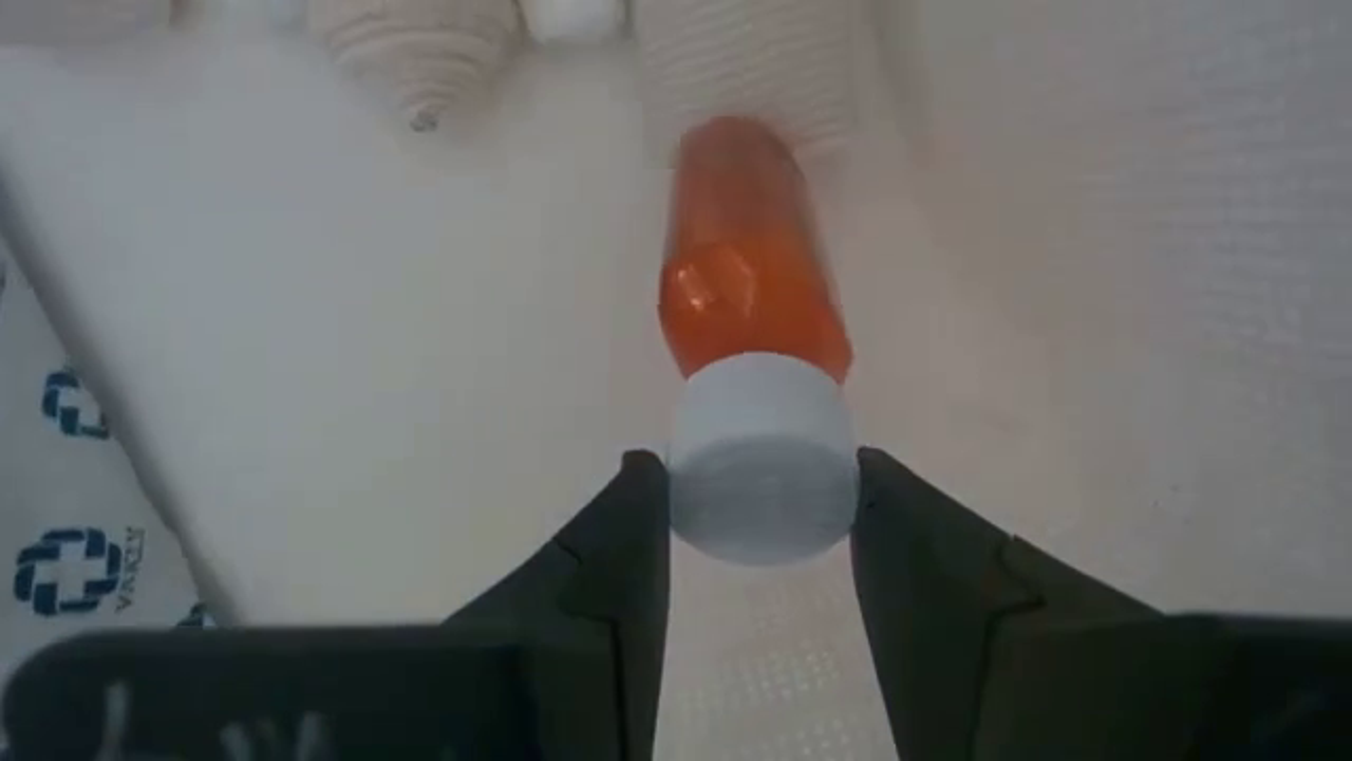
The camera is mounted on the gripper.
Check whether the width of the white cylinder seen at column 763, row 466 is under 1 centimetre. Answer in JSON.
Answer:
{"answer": false}
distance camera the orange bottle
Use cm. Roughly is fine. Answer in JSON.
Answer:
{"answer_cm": 11}
